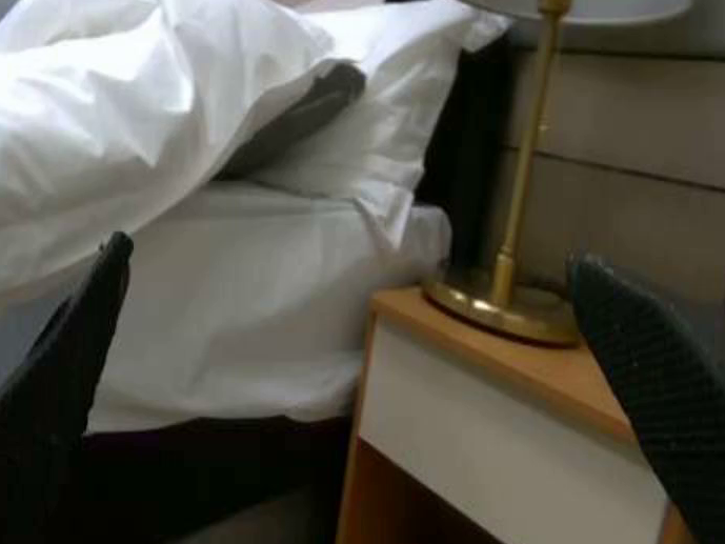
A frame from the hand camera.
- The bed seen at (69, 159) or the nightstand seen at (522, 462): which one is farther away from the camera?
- The nightstand.
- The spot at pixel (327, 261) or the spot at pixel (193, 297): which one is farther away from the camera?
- The spot at pixel (327, 261).
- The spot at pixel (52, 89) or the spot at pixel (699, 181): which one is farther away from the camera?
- The spot at pixel (699, 181).
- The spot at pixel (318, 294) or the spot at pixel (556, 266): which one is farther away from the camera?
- The spot at pixel (556, 266).
